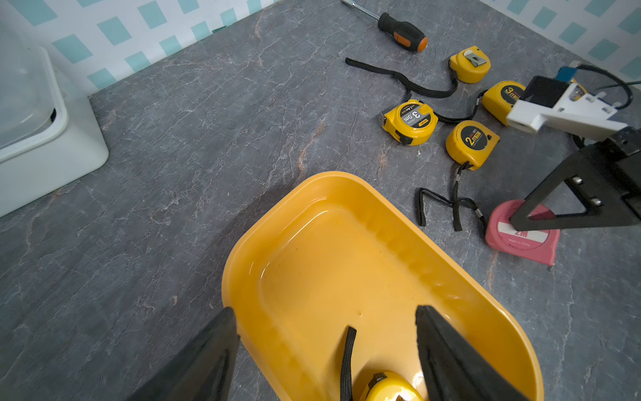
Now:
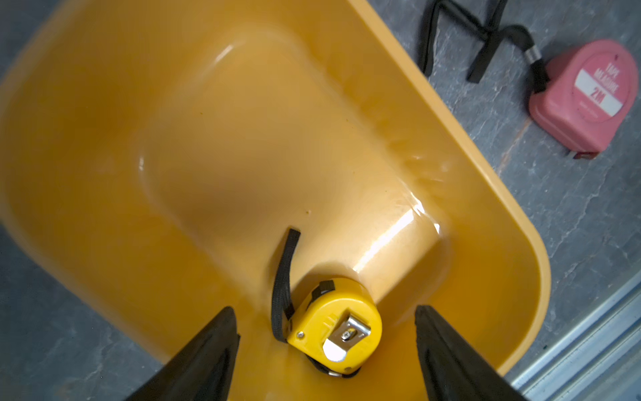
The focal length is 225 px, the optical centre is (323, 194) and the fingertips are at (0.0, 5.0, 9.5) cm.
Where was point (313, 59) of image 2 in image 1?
[359, 220]
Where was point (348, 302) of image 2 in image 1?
[397, 390]
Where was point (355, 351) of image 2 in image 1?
out of view
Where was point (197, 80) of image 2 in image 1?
[297, 232]
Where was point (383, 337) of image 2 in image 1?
out of view
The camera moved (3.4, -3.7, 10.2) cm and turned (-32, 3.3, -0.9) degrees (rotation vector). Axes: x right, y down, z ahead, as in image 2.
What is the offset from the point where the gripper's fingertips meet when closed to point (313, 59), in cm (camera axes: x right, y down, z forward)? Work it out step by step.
In image 1: (359, 220)
Lens distortion: small
Corrected for the turn = (359, 220) rotated by (32, -3.3, 0.9) degrees = (349, 88)
Parallax in x = 349 − 313 = 36 px
Pixels from centre = 349 − 323 = 26 px
Depth = (focal length × move right − pixels from centre × move ahead) / parallax = (225 × 3.4 − 26 × 10.2) / 36 = (765 − 265.2) / 36 = 499.8 / 36 = 13.9 cm
Right of the camera ≈ -0.6 cm
Down from the camera ≈ -7.8 cm
Offset = (right, down, depth) − fingertips = (-0.6, -7.8, 13.9) − (0.0, 5.0, 9.5) = (-0.6, -12.8, 4.4) cm
Between the fingers? no
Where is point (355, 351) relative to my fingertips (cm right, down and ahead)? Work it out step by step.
In image 1: out of view, so can't triangulate
Estimated depth ≈ 15.5 cm
Right of the camera ≈ 2.2 cm
Down from the camera ≈ 10.2 cm
Offset = (right, down, depth) − fingertips = (2.2, 10.2, 15.5) − (0.0, 5.0, 9.5) = (2.2, 5.2, 6.0) cm
Between the fingers? no
